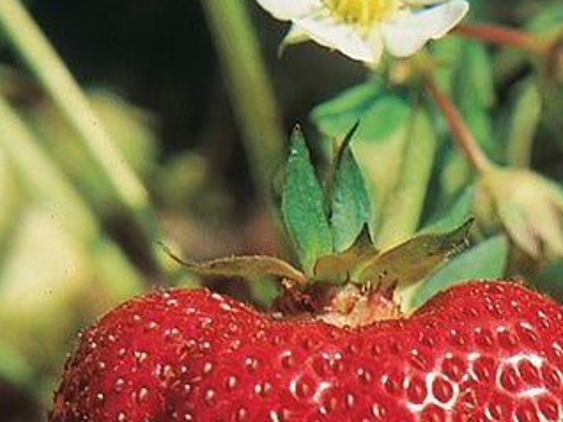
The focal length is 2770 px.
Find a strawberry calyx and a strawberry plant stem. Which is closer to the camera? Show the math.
Strawberry calyx: at (344, 273), depth: about 26.6 cm
Strawberry plant stem: at (38, 55), depth: about 34.7 cm
Comparison: 26.6 < 34.7
Closer to the camera: strawberry calyx
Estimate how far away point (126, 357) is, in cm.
26.0
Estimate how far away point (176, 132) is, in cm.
44.4
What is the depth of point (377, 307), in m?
0.267
